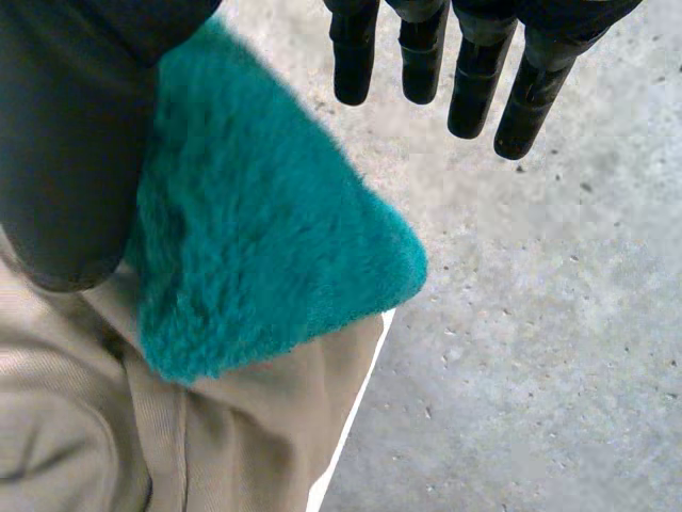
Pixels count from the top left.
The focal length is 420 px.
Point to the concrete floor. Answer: (533, 320)
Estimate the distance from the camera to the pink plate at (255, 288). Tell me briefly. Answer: This photo doesn't show any pink plate.
